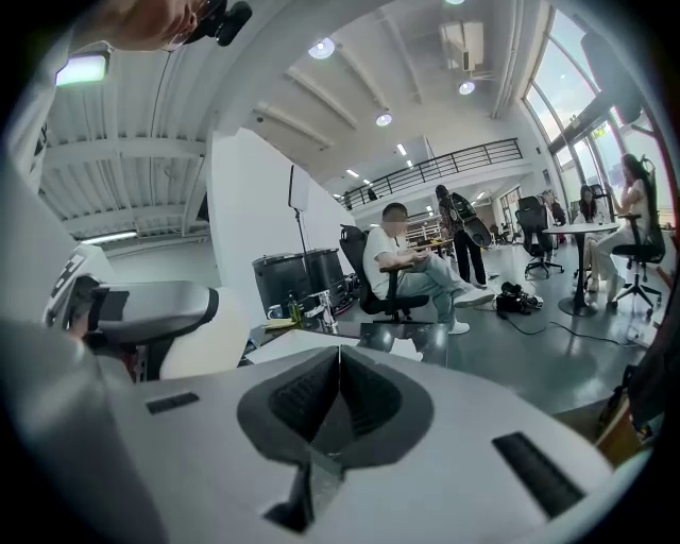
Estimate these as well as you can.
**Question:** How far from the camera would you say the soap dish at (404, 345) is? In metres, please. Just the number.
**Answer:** 0.382

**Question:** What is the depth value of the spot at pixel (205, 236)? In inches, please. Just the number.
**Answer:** 134.2

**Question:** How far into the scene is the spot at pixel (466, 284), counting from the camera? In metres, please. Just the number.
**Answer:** 0.940

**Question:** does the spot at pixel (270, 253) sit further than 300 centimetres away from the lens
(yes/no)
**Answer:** No.

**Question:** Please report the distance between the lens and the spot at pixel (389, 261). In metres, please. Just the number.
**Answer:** 1.089

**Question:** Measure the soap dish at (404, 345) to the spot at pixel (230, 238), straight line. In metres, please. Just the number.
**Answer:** 1.432

